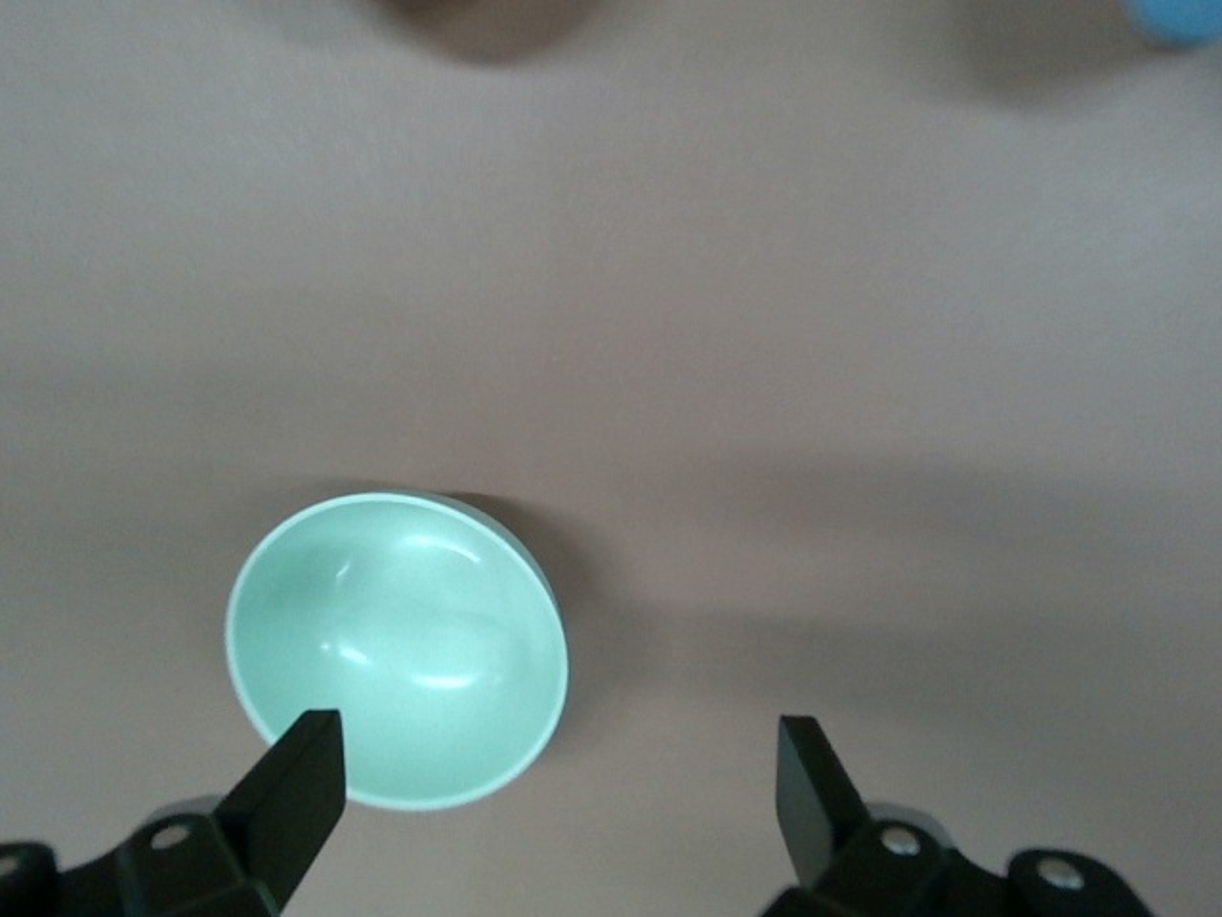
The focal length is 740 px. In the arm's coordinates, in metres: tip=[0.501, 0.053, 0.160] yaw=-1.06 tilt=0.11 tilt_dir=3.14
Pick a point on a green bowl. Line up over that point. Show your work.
Green bowl: at (396, 610)
Where the gripper would land: (607, 519)
Error right in the picture ≈ -0.096 m
Error up in the picture ≈ -0.042 m
Picture right, in the arm's axes = (cos(yaw), sin(yaw)) = (cos(-1.06), sin(-1.06)) = (0.489, -0.872)
Picture up, in the arm's axes = (-sin(yaw), cos(yaw)) = (0.872, 0.489)
Move = error right × picture right + error up × picture up = -0.096 × (0.489, -0.872) + (-0.042) × (0.872, 0.489) = (-0.084, 0.063) m
New position = tip + move = (0.501, 0.053) + (-0.084, 0.063) = (0.417, 0.116) m
Distance to move = √((-0.084)² + 0.063²) = 0.105 m
Lined up before the move (within 0.02 m)? 0.105 ≥ 0.02, so no
